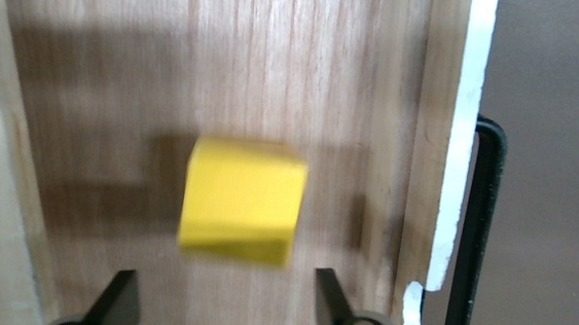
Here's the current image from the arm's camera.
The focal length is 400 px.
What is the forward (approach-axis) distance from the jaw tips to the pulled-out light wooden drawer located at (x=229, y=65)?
48 mm forward.
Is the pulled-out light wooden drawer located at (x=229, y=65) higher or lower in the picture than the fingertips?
Higher.
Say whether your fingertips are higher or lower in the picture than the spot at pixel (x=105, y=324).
Higher.
